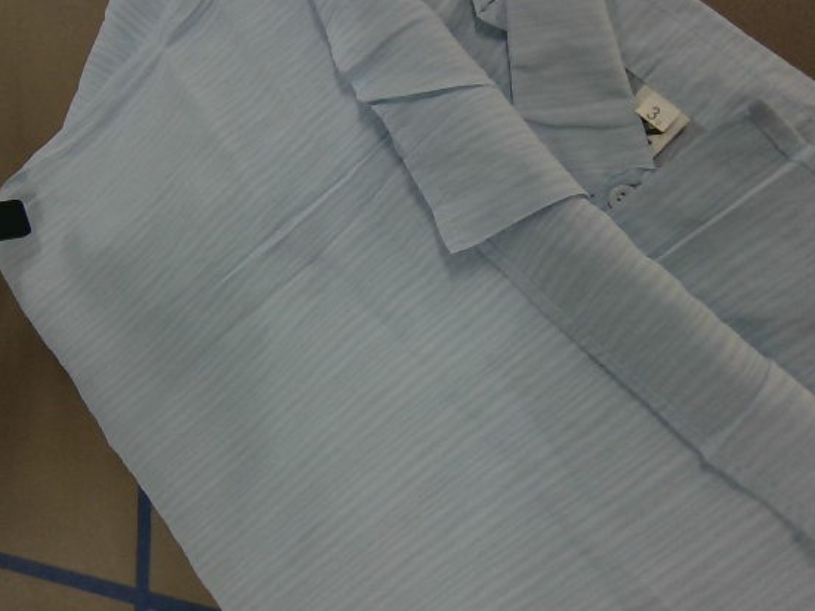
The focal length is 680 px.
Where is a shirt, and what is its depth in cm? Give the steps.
Position in the image: (392, 375)
Edge pixels: (135, 475), (650, 166)
Span in the image = √((650 − 135)² + (475 − 166)²) = 601 px
Actual span ≈ 31.9 cm
Depth = focal length × actual span / span in the image = 680 × 31.9 / 601 = 36.1 cm
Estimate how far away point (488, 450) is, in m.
0.32
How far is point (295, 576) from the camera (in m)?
0.35
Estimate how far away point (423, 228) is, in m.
0.34
